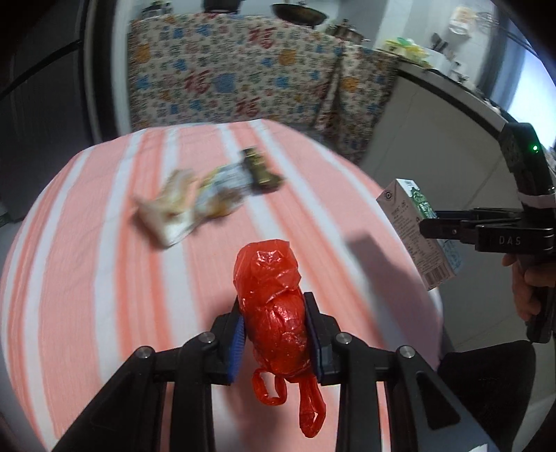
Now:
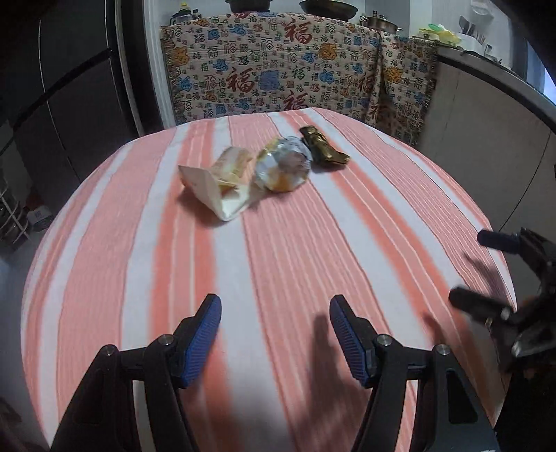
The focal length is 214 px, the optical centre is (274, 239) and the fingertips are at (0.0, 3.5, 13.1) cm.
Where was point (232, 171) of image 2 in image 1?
[177, 199]
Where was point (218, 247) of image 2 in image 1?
[165, 270]
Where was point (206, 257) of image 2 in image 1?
[156, 279]
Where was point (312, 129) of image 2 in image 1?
[252, 152]
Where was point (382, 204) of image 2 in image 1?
[308, 228]
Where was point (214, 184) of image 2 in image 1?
[161, 213]
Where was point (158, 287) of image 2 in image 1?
[119, 307]
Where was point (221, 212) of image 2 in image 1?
[166, 238]
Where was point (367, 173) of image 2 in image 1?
[300, 194]
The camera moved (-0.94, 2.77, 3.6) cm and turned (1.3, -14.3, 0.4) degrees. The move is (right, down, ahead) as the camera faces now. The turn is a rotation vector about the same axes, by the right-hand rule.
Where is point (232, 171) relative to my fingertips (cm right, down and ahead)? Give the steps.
In image 1: (177, 199)
Lens distortion: small
With the camera's turn undone = (177, 199) rotated by (-1.3, 14.3, -0.4) degrees = (236, 207)
Shift in y = 207 − 171 = 36 px
Pixels from centre = 207 − 239 = -32 px
Depth = (focal length × move down − pixels from centre × move ahead) ÷ shift = (214 × 2.77 − (-32) × 3.6) ÷ 36 = (592.78 − (-115.2)) ÷ 36 = 707.98 ÷ 36 = 19.7 cm
Right of the camera ≈ -4.1 cm
Down from the camera ≈ -6.5 cm
From the fingertips = (right, down, depth) − fingertips = (-4.1, -6.5, 19.7) − (0.0, 3.5, 13.1) = (-4.1, -10.0, 6.6) cm
Would closing now pinch that exact spot? no
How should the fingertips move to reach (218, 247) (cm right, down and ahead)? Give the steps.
In image 1: (165, 270)
Lens distortion: too large to triangulate
Depth by eye ≈ 17.0 cm
Right of the camera ≈ -4.6 cm
Down from the camera ≈ 0.6 cm
From the fingertips = (right, down, depth) − fingertips = (-4.6, 0.6, 17.0) − (0.0, 3.5, 13.1) = (-4.6, -2.9, 3.9) cm
Would closing now pinch that exact spot? no
